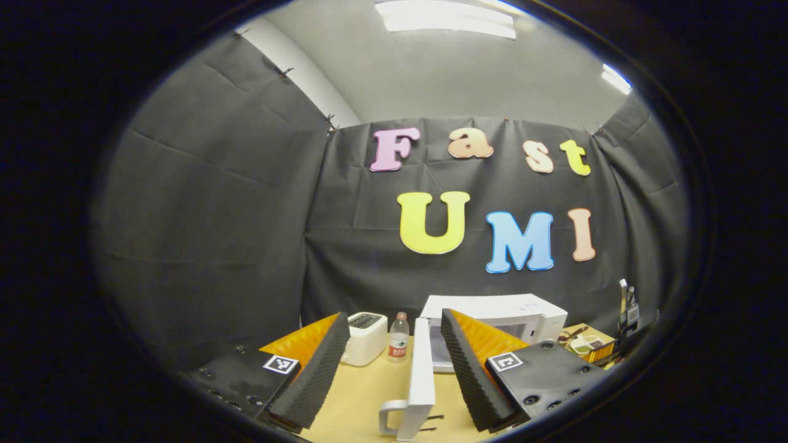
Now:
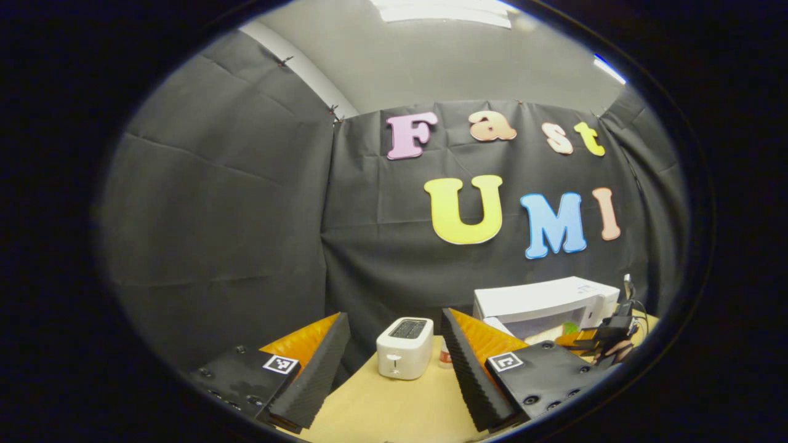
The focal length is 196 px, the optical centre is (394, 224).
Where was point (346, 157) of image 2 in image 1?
[334, 166]
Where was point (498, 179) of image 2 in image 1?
[466, 196]
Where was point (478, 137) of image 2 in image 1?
[455, 154]
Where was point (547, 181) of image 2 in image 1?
[519, 199]
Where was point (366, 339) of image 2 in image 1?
hidden
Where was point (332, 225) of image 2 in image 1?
[314, 226]
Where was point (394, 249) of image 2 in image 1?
[364, 252]
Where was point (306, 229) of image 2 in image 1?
[291, 229]
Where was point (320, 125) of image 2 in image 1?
[315, 134]
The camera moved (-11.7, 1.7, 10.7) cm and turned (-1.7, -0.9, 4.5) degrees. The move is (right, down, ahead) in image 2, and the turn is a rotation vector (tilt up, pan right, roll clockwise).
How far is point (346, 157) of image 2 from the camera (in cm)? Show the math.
In image 1: (334, 166)
Lens distortion: too large to triangulate
Depth by eye ~ 101.8 cm
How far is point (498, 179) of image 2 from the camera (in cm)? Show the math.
In image 1: (466, 196)
Lens distortion: too large to triangulate
Depth by eye ~ 78.5 cm
